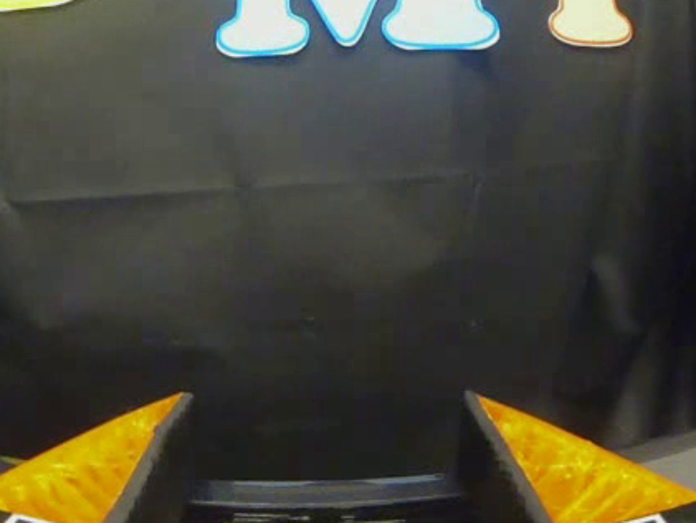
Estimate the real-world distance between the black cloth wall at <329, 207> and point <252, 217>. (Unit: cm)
9.8 cm
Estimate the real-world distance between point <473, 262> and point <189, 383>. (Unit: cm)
43.9 cm
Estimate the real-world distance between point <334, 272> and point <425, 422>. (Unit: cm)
34.2 cm
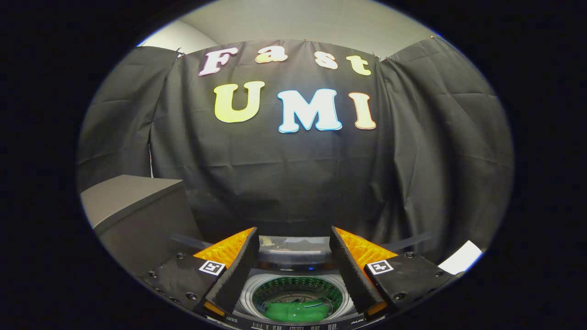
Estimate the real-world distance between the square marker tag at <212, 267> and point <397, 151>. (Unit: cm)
98.4 cm
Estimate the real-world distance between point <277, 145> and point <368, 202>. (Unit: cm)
73.8 cm
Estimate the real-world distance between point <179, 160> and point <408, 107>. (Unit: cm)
154.2 cm
